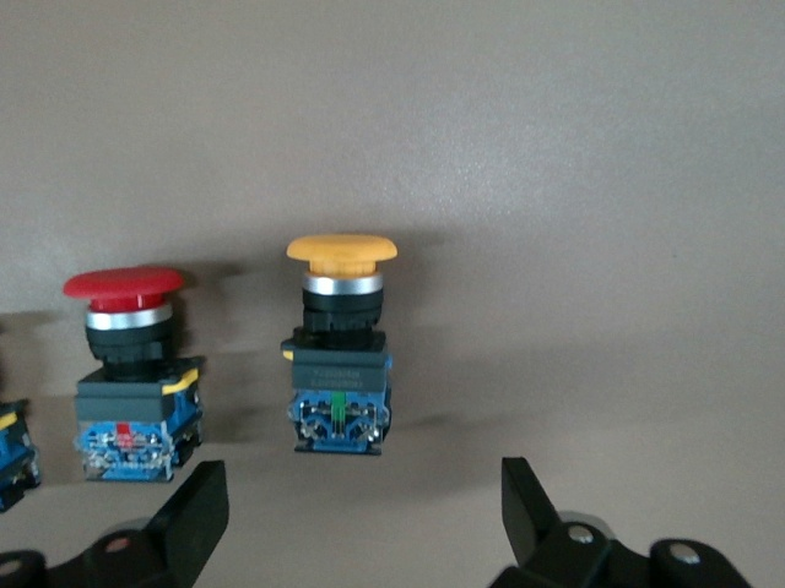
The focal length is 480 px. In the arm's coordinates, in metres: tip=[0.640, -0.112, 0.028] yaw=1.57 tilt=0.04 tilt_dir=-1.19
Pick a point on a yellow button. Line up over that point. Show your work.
Yellow button: pixel (341, 349)
Spot straight below the gripper: (367, 453)
Offset right in the picture ≈ -0.008 m
Offset up in the picture ≈ 0.040 m
Picture right, in the arm's axes = (cos(yaw), sin(yaw)) = (cos(1.57), sin(1.57)) = (0.001, 1.000)
Picture up, in the arm's axes = (-sin(yaw), cos(yaw)) = (-1.000, 0.001)
Move = offset right × picture right + offset up × picture up = -0.008 × (0.001, 1.000) + 0.040 × (-1.000, 0.001) = (-0.040, -0.008) m
Goal = tip + move = (0.640, -0.112) + (-0.040, -0.008) = (0.600, -0.120) m
Length of the move = √((-0.040)² + (-0.008)²) = 0.041 m
Already lined up (within 0.02 m)? 0.041 ≥ 0.02, so no
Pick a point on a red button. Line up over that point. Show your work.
Red button: pixel (123, 354)
Spot straight below the gripper: (367, 453)
Offset right in the picture ≈ -0.089 m
Offset up in the picture ≈ 0.038 m
Picture right, in the arm's axes = (cos(yaw), sin(yaw)) = (cos(1.57), sin(1.57)) = (0.001, 1.000)
Picture up, in the arm's axes = (-sin(yaw), cos(yaw)) = (-1.000, 0.001)
Move = offset right × picture right + offset up × picture up = -0.089 × (0.001, 1.000) + 0.038 × (-1.000, 0.001) = (-0.038, -0.089) m
Goal = tip + move = (0.640, -0.112) + (-0.038, -0.089) = (0.602, -0.201) m
Length of the move = √((-0.038)² + (-0.089)²) = 0.097 m
Already lined up (within 0.02 m)? 0.097 ≥ 0.02, so no
